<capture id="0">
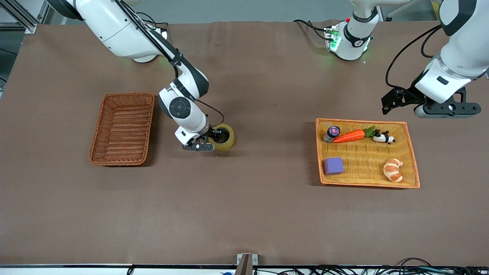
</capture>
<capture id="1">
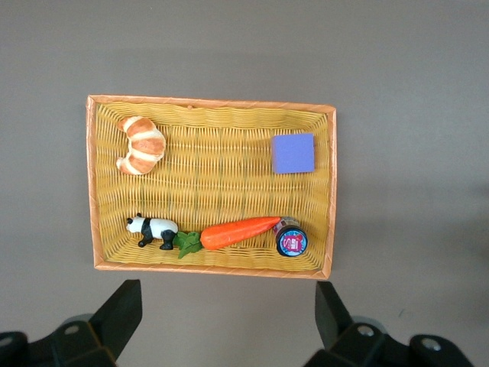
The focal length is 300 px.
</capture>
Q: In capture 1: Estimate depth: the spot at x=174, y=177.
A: 53.0 cm
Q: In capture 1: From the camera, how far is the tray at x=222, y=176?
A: 53.2 cm
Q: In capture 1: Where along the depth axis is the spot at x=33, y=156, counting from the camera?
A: 52.8 cm
